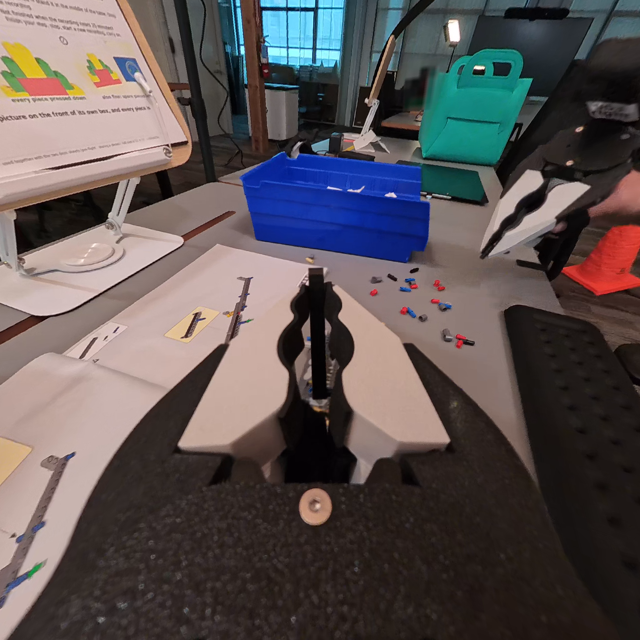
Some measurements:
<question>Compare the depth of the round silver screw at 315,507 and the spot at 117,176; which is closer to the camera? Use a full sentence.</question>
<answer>Comparing how far the round silver screw at 315,507 and the spot at 117,176 are from the camera, the nearer is the round silver screw at 315,507.</answer>
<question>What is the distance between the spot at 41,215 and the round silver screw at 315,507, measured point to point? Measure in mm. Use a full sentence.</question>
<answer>In the real scene, the spot at 41,215 and the round silver screw at 315,507 are separated by 2685 millimeters, point to point.</answer>
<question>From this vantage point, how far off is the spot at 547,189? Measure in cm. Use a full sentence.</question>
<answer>The spot at 547,189 lies at roughly 29 centimeters from the camera.</answer>
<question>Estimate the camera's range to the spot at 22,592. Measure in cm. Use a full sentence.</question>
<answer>The spot at 22,592 appears at a camera distance of 14 centimeters.</answer>
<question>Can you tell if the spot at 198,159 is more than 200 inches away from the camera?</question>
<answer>No</answer>
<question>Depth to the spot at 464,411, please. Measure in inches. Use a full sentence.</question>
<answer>The spot at 464,411 appears at a camera distance of 3 inches.</answer>
